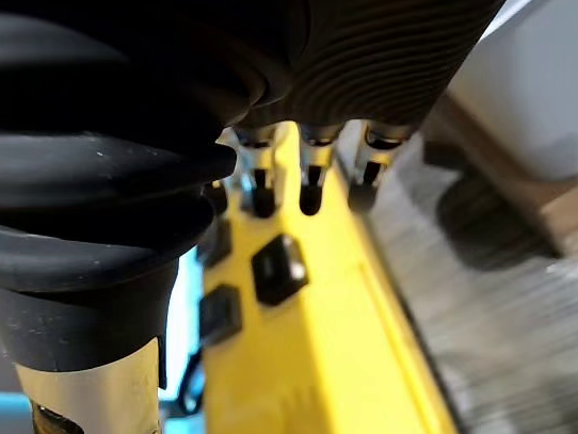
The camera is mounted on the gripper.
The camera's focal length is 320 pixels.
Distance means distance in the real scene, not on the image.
Prompt: Compute the norm of the vector from the spot at pixel 367,41 to the spot at pixel 440,17. No need to be exact.
Response: 14 millimeters

Prompt: Compute the norm of the vector from the spot at pixel 426,205 to the spot at pixel 118,299.
A: 1089 millimeters
B: 675 millimeters
Response: B

Prompt: Compute the norm of the vector from the spot at pixel 503,312 to the spot at pixel 513,135.
A: 160 millimeters
B: 302 millimeters
Response: B

Prompt: Give me the depth of the spot at pixel 513,135.
A: 242 millimeters
B: 374 millimeters
Response: B

Prompt: What's the depth of the spot at pixel 199,193 in this frame?
A: 72 millimeters
B: 134 millimeters
Response: A

